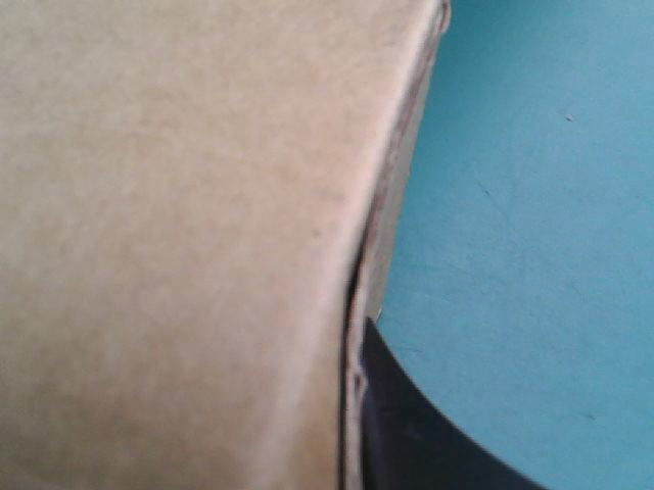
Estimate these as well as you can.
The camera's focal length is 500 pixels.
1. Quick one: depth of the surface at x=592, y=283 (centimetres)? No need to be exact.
25
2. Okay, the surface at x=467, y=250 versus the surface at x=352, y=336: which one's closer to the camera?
surface at x=352, y=336
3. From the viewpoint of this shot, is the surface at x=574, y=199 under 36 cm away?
Yes.
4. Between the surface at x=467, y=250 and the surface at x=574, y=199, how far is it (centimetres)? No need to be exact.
6
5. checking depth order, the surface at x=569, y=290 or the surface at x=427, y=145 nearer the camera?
surface at x=569, y=290
